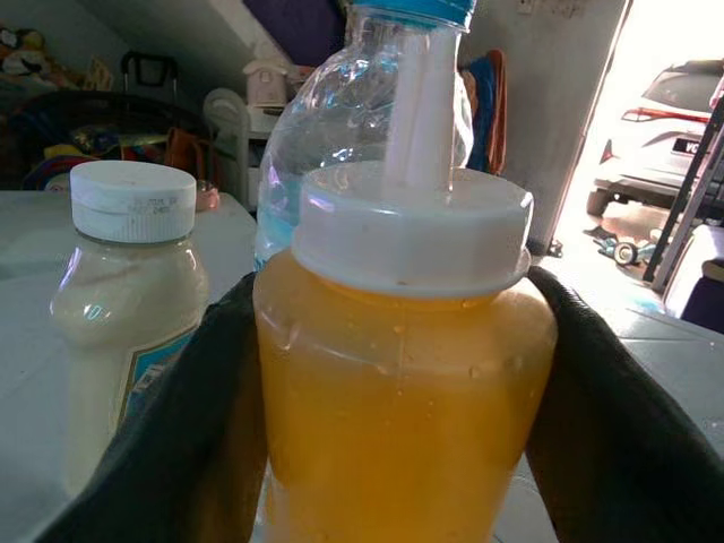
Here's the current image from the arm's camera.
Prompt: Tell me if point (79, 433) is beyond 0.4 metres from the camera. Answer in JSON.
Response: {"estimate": false}

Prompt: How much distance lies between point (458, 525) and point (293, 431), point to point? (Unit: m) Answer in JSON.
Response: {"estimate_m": 0.032}

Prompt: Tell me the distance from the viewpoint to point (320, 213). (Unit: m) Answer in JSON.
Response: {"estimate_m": 0.061}

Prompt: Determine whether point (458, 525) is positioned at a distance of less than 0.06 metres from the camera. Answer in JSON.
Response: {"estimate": false}

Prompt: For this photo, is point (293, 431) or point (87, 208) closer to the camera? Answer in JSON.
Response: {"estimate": "point (293, 431)"}

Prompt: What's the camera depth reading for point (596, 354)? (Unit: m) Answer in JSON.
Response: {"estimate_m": 0.064}

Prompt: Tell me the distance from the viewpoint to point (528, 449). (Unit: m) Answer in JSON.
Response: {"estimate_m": 0.079}

